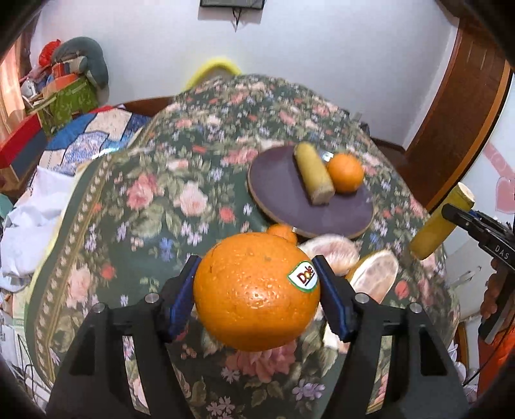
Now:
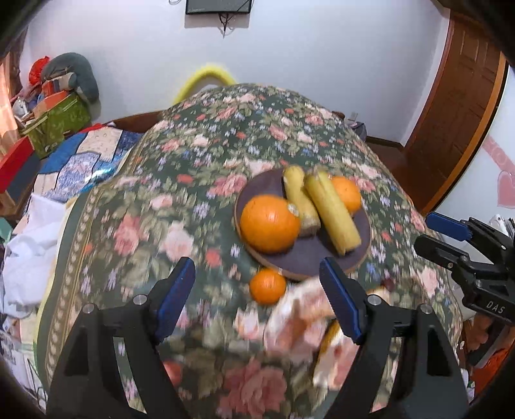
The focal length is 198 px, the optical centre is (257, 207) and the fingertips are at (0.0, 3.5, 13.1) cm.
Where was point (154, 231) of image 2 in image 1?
[169, 188]
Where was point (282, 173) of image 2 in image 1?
[294, 149]
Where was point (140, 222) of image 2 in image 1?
[156, 180]
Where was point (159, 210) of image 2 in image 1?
[175, 171]
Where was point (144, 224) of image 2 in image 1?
[160, 182]
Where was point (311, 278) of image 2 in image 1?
[322, 235]
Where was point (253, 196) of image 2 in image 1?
[265, 165]
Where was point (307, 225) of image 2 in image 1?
[316, 193]
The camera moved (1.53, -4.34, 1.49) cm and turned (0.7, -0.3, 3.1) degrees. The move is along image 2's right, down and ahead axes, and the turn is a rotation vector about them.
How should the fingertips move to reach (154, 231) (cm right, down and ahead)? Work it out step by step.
In image 1: (169, 188)
Lens distortion: too large to triangulate
Depth by eye: about 21.2 cm
Right of the camera: about -12.3 cm
Down from the camera: about 2.8 cm
From the fingertips = (right, down, depth) - fingertips = (-12.3, 2.8, 21.2) - (0.0, 3.5, 13.1) = (-12.3, -0.7, 8.1) cm
Between the fingers? no
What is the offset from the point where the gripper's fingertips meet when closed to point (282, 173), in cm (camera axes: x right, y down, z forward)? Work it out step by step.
In image 1: (294, 149)
Lens distortion: too large to triangulate
Depth by eye: about 31.3 cm
Right of the camera = (x - centre x) * depth / focal length = (282 - 257) * 31.3 / 198 = 4.0 cm
Down from the camera = (y - centre y) * depth / focal length = (173 - 207) * 31.3 / 198 = -5.4 cm
From the fingertips = (right, down, depth) - fingertips = (4.0, -5.4, 31.3) - (0.0, 3.5, 13.1) = (4.0, -8.9, 18.2) cm
Between the fingers? no
